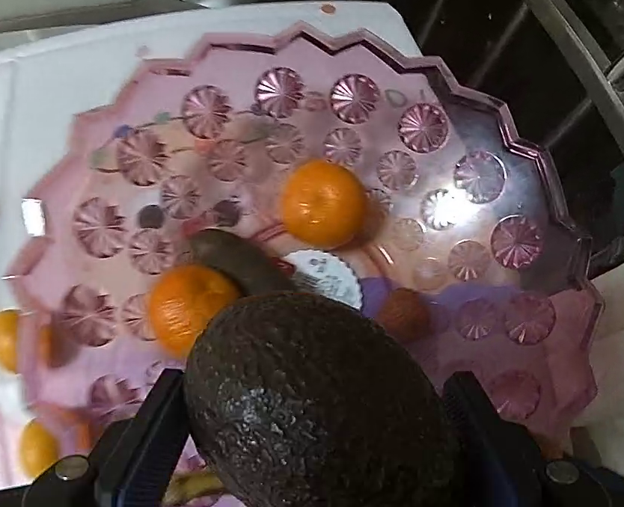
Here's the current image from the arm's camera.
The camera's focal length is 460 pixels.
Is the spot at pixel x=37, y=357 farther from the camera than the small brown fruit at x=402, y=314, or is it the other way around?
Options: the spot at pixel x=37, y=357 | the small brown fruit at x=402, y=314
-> the small brown fruit at x=402, y=314
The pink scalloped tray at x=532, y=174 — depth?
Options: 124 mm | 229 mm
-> 229 mm
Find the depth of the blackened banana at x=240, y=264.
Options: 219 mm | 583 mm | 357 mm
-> 219 mm
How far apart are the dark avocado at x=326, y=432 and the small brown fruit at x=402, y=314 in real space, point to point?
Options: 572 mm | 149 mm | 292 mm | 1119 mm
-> 149 mm
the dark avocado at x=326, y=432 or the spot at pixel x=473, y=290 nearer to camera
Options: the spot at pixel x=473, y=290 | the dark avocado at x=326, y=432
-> the dark avocado at x=326, y=432
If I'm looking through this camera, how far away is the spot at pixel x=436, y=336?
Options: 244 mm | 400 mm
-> 244 mm
